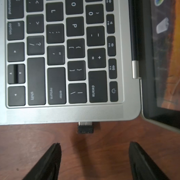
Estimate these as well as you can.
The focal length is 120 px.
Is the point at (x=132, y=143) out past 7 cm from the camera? yes
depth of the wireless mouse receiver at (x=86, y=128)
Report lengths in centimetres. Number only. 10.9
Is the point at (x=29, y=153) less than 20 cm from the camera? yes
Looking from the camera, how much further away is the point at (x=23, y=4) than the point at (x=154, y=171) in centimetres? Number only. 4.3
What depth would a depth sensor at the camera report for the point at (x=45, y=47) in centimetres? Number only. 10.9
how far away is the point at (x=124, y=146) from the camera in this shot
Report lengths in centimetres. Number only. 11.3
